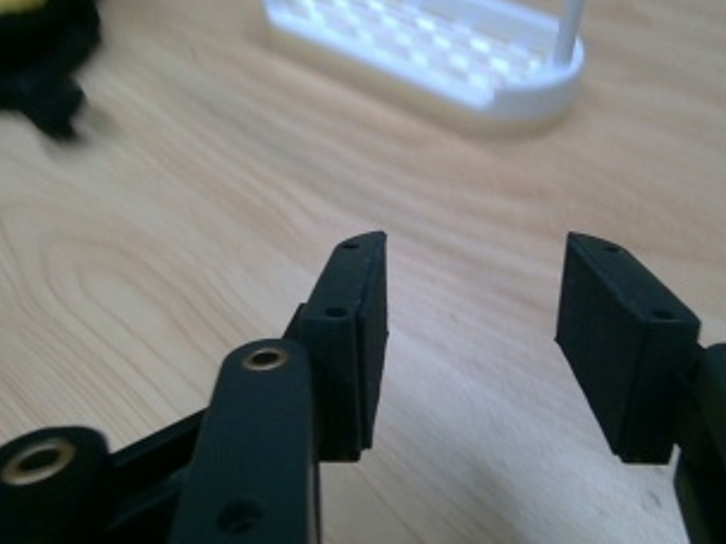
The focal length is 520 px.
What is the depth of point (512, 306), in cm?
16.4
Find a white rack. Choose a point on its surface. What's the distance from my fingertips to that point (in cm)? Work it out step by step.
Where the fingertips would meet: at (472, 287), depth ≈ 11.2 cm
White rack: at (428, 53), depth ≈ 23.7 cm
Ahead = object depth - fingertip depth = 23.7 - 11.2 = 12.5 cm
Right of the fingertips ≈ -1.0 cm
Down from the fingertips ≈ -10.0 cm
Straight-line distance = √(ahead² + right² + down²) = √(12.5² + (-1.0)² + (-10.0)²) = 16.0 cm
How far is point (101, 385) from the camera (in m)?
0.143
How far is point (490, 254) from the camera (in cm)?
17.7
